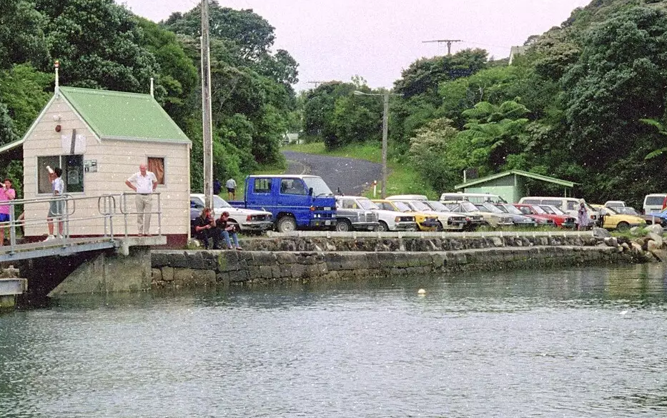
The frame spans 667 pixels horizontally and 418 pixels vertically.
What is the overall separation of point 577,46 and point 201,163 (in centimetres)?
2690

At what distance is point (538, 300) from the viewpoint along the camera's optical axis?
29.0m

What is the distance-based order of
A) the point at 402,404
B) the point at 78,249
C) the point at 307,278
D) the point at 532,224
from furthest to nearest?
the point at 532,224 > the point at 307,278 > the point at 78,249 > the point at 402,404

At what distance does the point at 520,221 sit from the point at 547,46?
27.3 metres

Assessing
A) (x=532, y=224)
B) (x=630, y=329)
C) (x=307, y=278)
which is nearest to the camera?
(x=630, y=329)

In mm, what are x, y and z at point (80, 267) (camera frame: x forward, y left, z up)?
(30544, 6508, -1508)

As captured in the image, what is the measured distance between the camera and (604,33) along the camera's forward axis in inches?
2636

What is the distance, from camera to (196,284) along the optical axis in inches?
1293

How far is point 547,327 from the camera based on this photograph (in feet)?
73.8

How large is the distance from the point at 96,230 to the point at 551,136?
145ft

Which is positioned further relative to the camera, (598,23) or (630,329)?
(598,23)

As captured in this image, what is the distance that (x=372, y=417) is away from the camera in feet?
43.7

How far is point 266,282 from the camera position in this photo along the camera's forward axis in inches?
1375

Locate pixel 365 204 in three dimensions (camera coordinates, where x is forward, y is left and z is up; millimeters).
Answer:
(47961, -1295, 170)

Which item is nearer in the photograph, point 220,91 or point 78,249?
point 78,249

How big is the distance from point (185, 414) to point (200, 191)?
4693 cm

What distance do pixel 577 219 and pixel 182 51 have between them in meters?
26.8

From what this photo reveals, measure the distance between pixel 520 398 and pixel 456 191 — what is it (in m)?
56.3

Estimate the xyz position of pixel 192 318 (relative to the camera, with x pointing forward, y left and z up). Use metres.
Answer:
(24.55, 2.91, -2.26)

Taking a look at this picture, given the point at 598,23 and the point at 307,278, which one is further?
the point at 598,23

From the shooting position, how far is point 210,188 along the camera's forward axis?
40623mm

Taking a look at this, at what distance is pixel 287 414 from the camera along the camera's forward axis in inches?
538

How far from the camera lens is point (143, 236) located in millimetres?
30664
